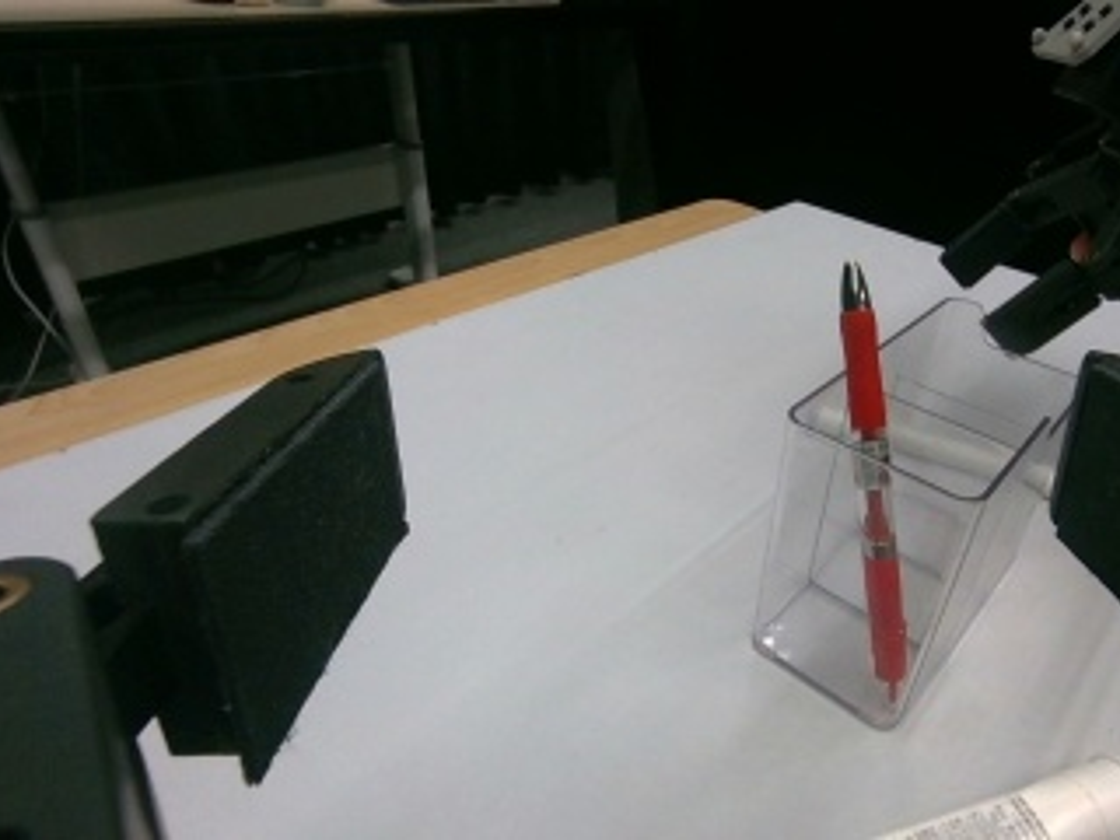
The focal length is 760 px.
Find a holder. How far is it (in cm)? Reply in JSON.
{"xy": [978, 400], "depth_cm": 31.5}
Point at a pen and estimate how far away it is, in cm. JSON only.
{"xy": [859, 323], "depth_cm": 24.2}
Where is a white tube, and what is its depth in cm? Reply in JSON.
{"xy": [1090, 803], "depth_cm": 21.4}
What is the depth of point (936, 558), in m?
0.213
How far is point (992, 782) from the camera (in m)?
0.244
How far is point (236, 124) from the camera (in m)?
1.813
